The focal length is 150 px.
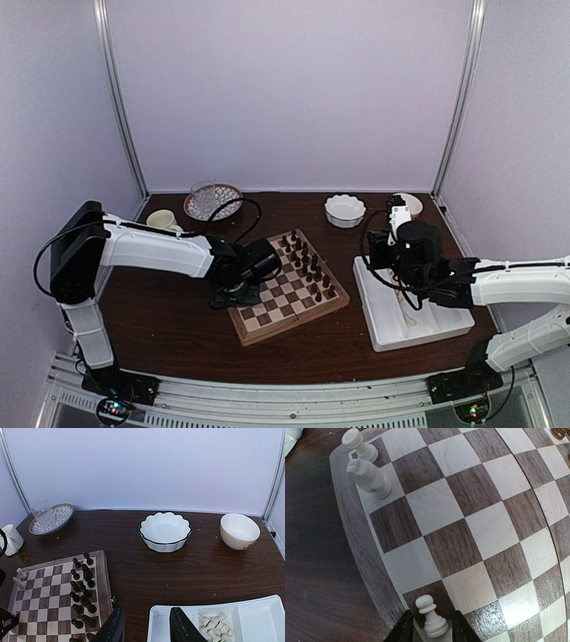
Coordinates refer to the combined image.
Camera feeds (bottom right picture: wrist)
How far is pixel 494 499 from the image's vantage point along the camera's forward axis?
0.306 ft

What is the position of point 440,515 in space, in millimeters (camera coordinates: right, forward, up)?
(6, 96, 16)

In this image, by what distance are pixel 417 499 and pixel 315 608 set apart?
0.18m

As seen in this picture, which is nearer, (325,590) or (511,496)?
(511,496)

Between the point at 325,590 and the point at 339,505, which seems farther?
the point at 325,590

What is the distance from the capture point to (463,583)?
0.10m

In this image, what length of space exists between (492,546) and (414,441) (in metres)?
0.10

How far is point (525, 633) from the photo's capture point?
0.293ft

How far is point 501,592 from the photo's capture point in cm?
9.2

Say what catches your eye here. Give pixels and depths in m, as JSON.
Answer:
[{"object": "cream knight", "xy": [369, 477], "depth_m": 0.071}, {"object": "board", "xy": [356, 548], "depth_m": 0.102}, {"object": "cream pawn", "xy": [430, 620], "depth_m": 0.089}]

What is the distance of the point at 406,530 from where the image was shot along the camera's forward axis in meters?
0.10

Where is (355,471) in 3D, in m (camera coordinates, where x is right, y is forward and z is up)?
(-0.039, 0.064, 0.034)

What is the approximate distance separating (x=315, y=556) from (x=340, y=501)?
80 millimetres

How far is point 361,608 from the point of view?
0.13 metres

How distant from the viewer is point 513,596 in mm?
91

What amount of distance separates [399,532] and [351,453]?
0.09 meters

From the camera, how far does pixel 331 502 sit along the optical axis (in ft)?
0.43
